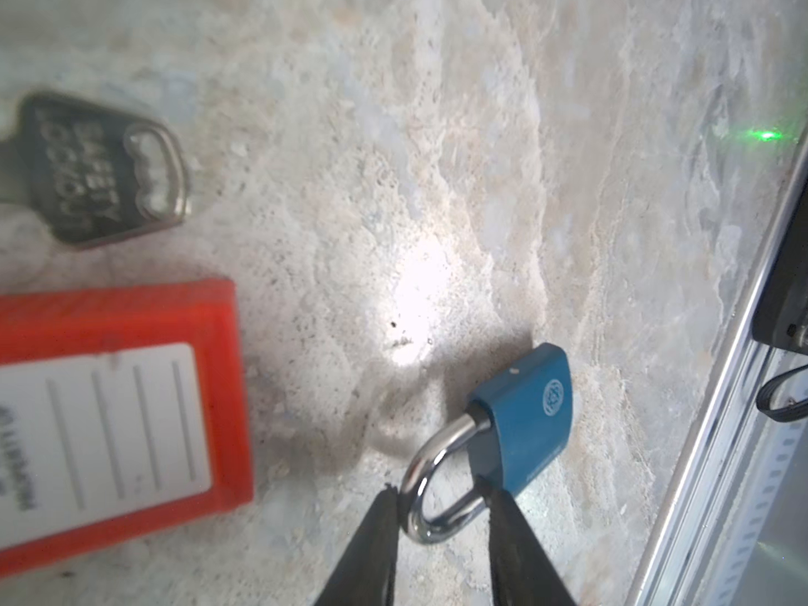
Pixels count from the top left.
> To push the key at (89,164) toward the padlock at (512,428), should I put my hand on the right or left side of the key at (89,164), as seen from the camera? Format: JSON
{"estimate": "left"}
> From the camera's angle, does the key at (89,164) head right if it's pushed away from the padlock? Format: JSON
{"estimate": "no"}
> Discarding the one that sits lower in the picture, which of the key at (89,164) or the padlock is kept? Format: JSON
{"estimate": "the key"}
